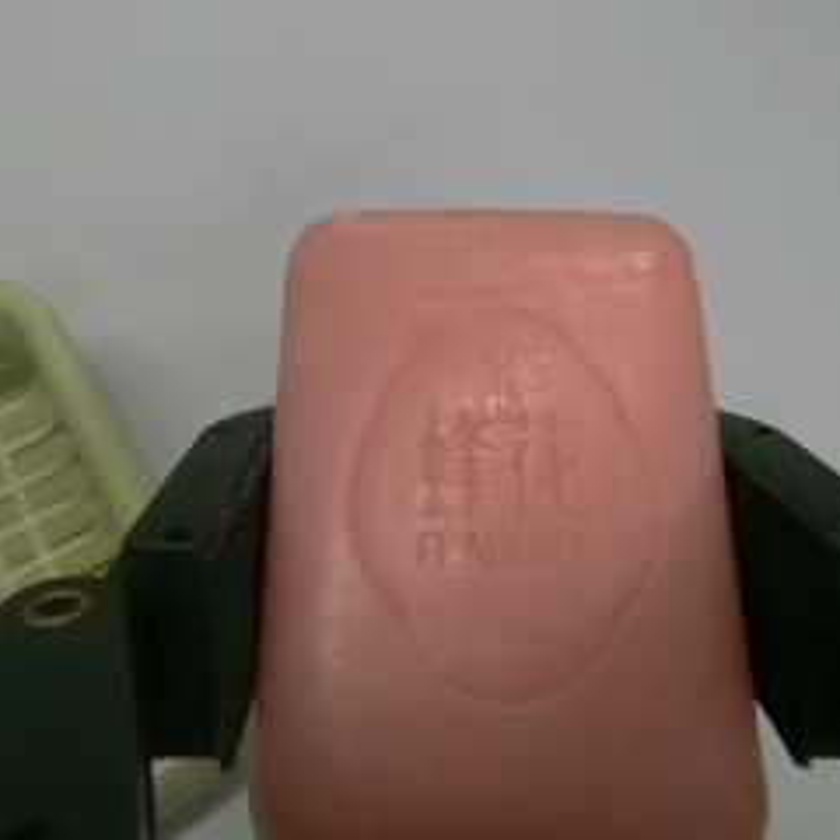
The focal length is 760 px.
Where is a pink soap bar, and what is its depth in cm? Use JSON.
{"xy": [509, 691], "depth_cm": 6.7}
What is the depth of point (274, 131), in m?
0.240
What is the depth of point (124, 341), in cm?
20.5
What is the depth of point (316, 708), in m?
0.068
